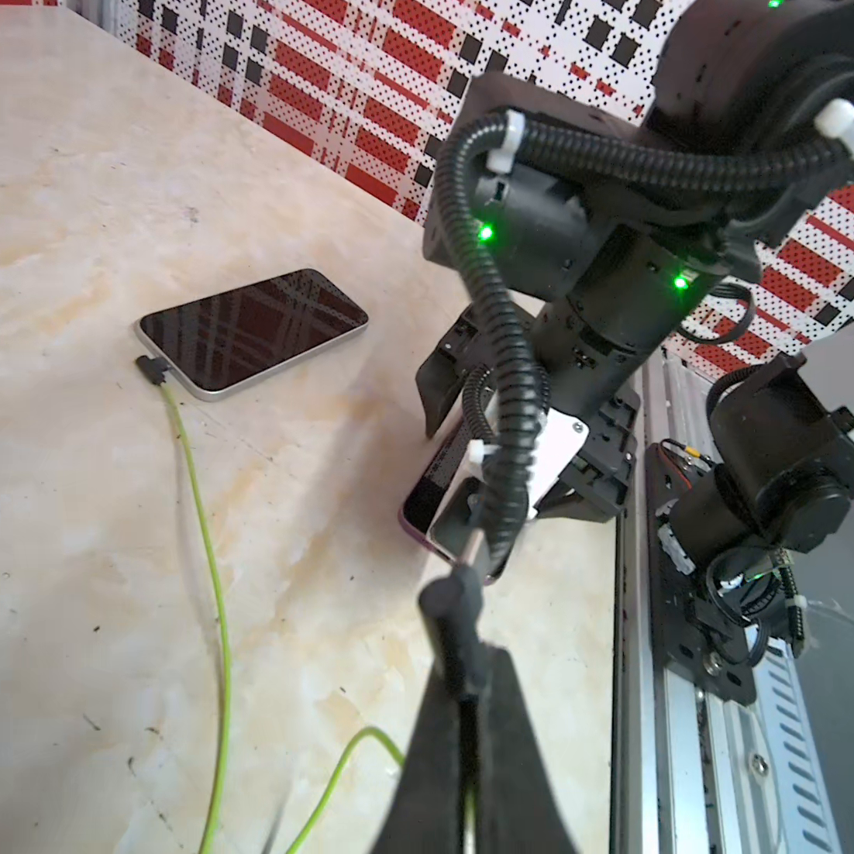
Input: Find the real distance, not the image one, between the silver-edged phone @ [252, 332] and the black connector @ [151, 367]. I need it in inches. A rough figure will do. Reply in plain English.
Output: The real-world distance between the silver-edged phone and the black connector is approximately 3 inches.
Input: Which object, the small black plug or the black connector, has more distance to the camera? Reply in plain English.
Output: Of the small black plug and the black connector, the one sitting further away is the black connector.
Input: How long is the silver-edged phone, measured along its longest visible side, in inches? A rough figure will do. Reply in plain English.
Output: The span of the silver-edged phone along its longest direction is 6 inches.
